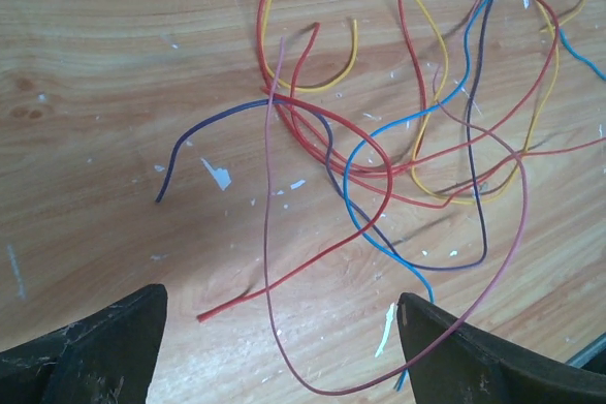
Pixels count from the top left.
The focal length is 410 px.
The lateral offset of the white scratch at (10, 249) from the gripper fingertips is 10.7 centimeters to the left.
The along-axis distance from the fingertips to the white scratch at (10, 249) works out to 1.6 centimeters.
